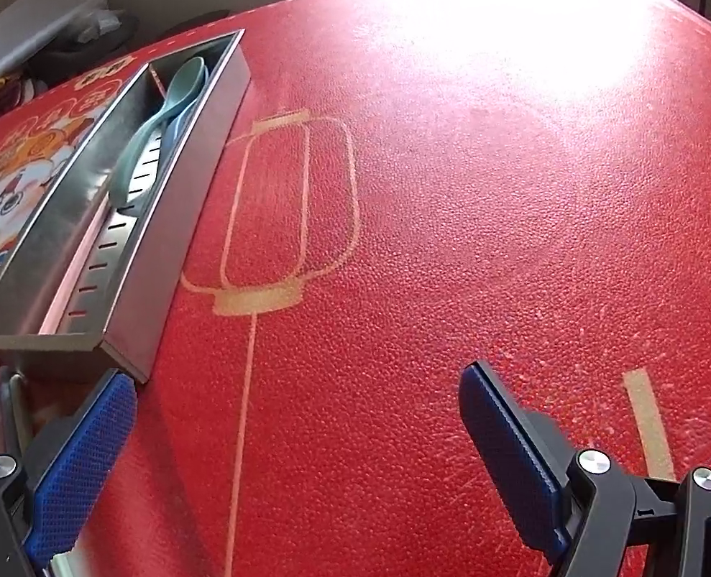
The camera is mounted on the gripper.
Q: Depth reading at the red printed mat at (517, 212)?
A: 182 mm
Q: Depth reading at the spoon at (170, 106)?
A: 285 mm
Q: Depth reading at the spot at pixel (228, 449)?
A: 141 mm
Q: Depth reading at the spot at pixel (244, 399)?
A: 153 mm
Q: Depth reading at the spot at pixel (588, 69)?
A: 244 mm
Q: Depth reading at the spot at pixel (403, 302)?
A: 166 mm
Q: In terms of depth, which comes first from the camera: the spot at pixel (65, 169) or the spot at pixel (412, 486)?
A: the spot at pixel (412, 486)
